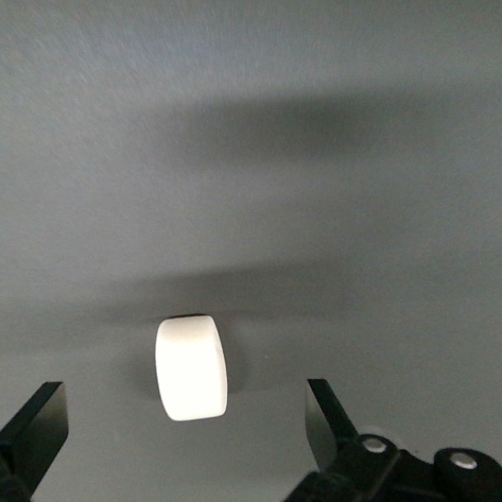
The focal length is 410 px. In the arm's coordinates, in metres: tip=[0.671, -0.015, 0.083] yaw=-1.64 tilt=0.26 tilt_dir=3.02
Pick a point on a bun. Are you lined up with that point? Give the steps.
Bun: at (191, 367)
Spot straight below the gripper: (197, 303)
Gap right in the picture ≈ -0.003 m
Gap up in the picture ≈ -0.019 m
Picture right, in the arm's axes = (cos(yaw), sin(yaw)) = (cos(-1.64), sin(-1.64)) = (-0.069, -0.998)
Picture up, in the arm's axes = (-sin(yaw), cos(yaw)) = (0.998, -0.069)
Move = gap right · picture right + gap up · picture up = -0.003 · (-0.069, -0.998) + (-0.019) · (0.998, -0.069) = (-0.019, 0.004) m
New position = tip + move = (0.671, -0.015) + (-0.019, 0.004) = (0.652, -0.011) m
Distance to move = √((-0.019)² + 0.004²) = 0.019 m
Lined up (within 0.02 m)? 0.019 < 0.02, so yes
